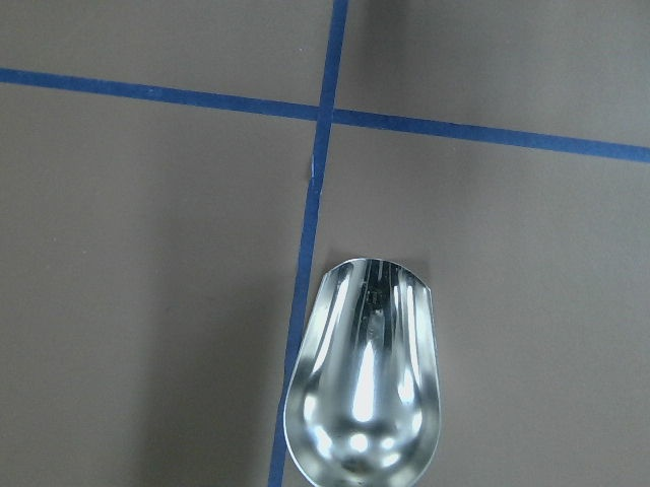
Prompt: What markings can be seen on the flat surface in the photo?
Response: Two blue lines cross each other on the surface.

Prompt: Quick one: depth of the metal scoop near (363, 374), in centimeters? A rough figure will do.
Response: 31 centimeters

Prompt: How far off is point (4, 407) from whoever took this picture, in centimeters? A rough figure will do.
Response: 35 centimeters

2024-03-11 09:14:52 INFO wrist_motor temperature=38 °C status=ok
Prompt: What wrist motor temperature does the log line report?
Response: 38 °C

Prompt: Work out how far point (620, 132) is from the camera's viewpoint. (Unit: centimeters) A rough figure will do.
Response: 31 centimeters

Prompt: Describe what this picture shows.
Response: A shiny, hollow metal scoop-like object lies on a plain grey-brown surface marked with crossing blue lines.

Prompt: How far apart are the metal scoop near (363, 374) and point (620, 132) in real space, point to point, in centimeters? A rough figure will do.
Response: 24 centimeters

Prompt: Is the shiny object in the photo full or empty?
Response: Empty

